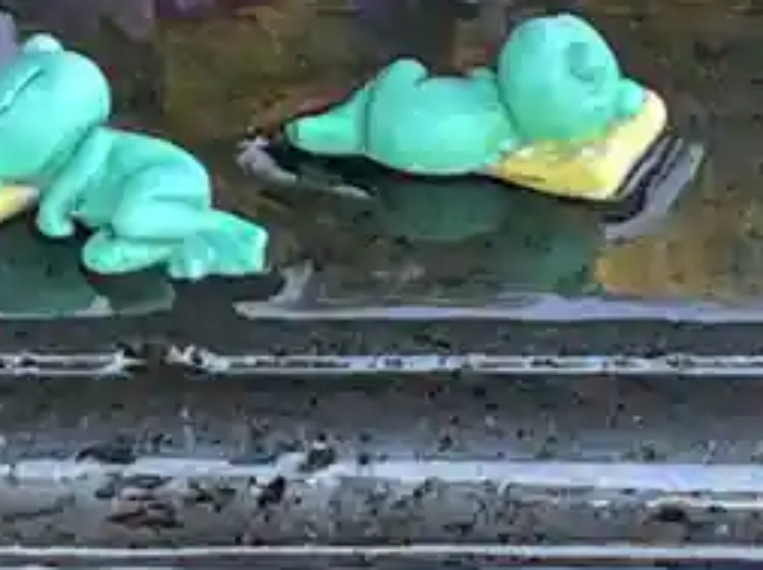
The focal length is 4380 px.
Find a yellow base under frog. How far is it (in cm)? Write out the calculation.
Position in the image: (586, 158)
Opposite edges: (496, 179), (668, 122)
Apparent size = √((668 − 496)² + (179 − 122)²) = 181 px
True size ≈ 2.5 cm
Distance = focal length × true size / apparent size = 4380 × 2.5 / 181 = 60.5 cm
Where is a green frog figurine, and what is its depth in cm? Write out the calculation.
Position in the image: (505, 116)
Opposite edges: (288, 125), (664, 110)
Apparent size = √((664 − 288)² + (125 − 110)²) = 376 px
True size ≈ 5.1 cm
Distance = focal length × true size / apparent size = 4380 × 5.1 / 376 = 59.4 cm
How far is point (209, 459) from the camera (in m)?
0.56
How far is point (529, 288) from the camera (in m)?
0.58
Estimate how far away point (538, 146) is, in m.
0.59
